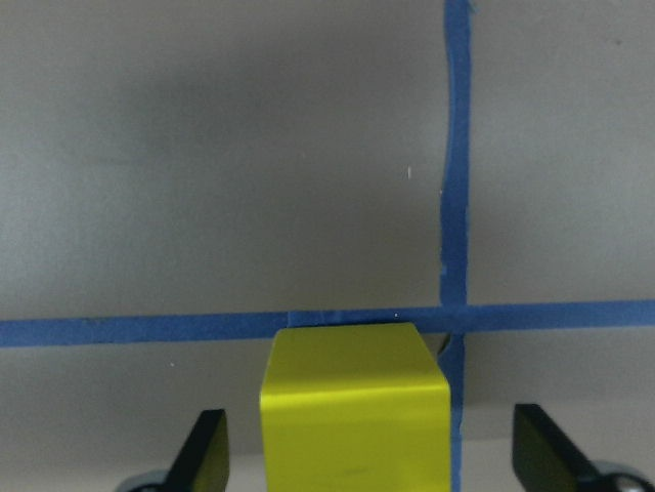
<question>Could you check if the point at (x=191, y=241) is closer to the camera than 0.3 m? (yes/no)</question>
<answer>Yes</answer>
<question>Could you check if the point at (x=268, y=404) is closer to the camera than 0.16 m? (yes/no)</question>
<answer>Yes</answer>
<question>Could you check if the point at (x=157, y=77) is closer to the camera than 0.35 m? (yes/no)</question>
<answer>Yes</answer>
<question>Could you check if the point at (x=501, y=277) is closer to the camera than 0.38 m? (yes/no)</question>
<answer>Yes</answer>
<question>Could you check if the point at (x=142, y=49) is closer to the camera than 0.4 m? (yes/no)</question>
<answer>Yes</answer>
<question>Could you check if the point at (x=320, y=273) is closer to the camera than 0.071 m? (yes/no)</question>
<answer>No</answer>
